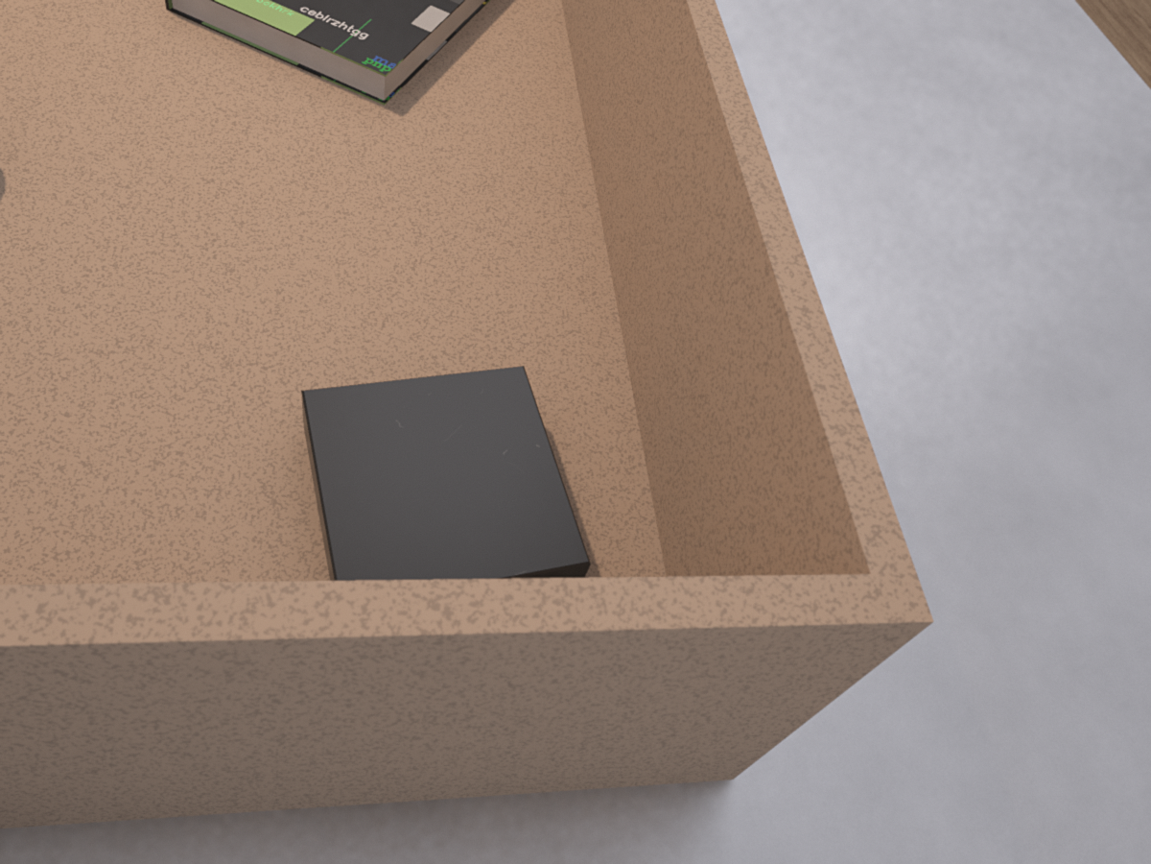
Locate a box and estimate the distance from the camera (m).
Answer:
[439,480], 0.290 m

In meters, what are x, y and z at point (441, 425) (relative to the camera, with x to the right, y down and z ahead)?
(-0.044, -0.002, 0.302)

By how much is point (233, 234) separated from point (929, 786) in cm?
32.2

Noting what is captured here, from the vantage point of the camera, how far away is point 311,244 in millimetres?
367

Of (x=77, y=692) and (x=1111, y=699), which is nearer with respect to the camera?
(x=77, y=692)

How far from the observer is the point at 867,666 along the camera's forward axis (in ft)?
0.666

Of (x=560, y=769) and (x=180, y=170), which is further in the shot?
(x=180, y=170)

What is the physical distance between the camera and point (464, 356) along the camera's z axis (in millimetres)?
350

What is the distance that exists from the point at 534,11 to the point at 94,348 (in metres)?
0.307

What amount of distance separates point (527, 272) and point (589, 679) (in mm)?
228

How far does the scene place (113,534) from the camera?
0.281 meters

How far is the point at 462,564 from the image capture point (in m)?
0.275

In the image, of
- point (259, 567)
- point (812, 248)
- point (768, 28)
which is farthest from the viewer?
point (768, 28)

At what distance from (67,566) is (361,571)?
3.52 inches

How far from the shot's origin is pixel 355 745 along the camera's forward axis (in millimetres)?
209

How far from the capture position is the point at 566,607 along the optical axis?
16.9 centimetres

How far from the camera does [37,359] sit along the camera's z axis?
311mm

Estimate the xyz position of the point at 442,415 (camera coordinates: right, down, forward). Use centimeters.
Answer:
(-4.4, -0.6, 30.5)
